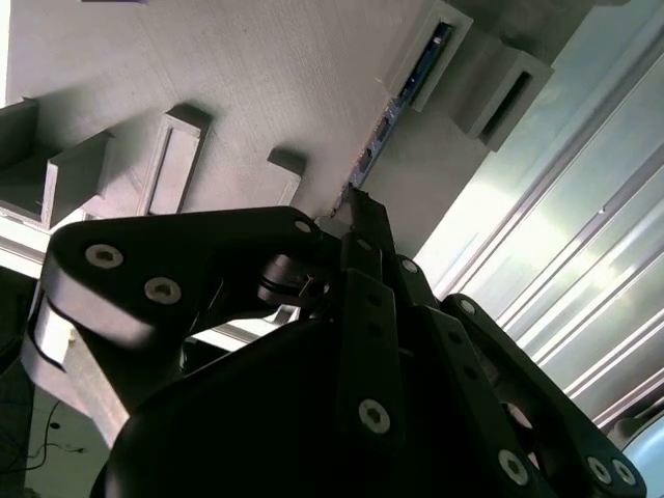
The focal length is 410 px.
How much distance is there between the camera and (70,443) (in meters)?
1.573

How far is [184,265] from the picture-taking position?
0.084 m

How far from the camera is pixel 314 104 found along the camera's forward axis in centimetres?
17.8

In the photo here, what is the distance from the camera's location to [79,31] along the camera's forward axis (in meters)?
0.166

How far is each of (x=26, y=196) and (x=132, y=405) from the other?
0.155m

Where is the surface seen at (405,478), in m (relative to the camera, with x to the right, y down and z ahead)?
(0.012, 0.037, 0.064)

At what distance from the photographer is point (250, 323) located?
10.14 inches

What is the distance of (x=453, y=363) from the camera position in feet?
0.283

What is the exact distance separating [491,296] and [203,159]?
174 mm

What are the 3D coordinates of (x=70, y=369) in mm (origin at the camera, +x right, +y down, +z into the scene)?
(-49, 23, 77)

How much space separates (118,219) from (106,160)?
0.433 feet

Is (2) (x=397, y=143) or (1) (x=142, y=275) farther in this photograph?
(2) (x=397, y=143)

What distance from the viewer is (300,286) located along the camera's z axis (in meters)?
0.116

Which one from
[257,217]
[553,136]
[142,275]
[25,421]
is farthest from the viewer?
[25,421]

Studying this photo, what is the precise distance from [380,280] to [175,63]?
0.428 feet

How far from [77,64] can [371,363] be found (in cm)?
18.0

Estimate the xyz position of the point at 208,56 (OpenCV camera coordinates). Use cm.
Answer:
(-5.1, -7.8, 16.9)

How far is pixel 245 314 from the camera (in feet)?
0.364

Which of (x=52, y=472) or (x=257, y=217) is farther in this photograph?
(x=52, y=472)

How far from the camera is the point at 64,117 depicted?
0.186 meters

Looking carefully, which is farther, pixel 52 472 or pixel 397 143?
pixel 52 472

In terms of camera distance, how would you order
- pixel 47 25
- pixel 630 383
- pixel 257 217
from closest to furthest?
pixel 257 217 < pixel 47 25 < pixel 630 383

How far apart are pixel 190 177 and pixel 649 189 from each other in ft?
0.737
